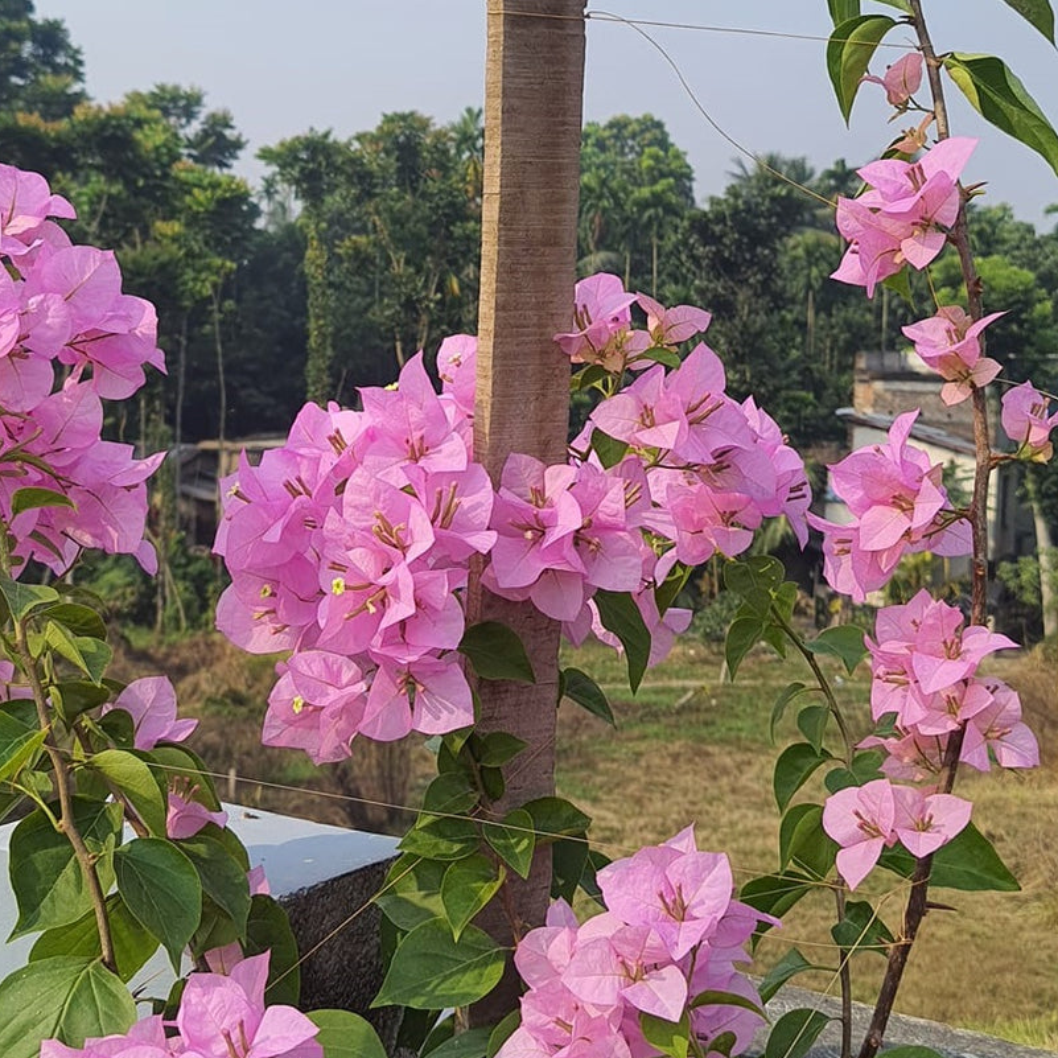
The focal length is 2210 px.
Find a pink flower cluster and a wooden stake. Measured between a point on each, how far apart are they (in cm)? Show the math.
Pink flower cluster: pixel (433, 509), depth ≈ 113.2 cm
Wooden stake: pixel (518, 383), depth ≈ 120.8 cm
Gap across the image ≈ 8.2 cm
Depth gap = 120.8 - 113.2 = 7.6 cm
Straight-line distance = √(gap across the image² + depth gap²) = √(8.2² + 7.6²) = 11.2 cm
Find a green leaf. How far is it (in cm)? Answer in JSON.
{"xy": [23, 1036], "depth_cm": 102.4}
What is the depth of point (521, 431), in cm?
120.8
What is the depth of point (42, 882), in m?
1.070
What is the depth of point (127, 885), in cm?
103.9
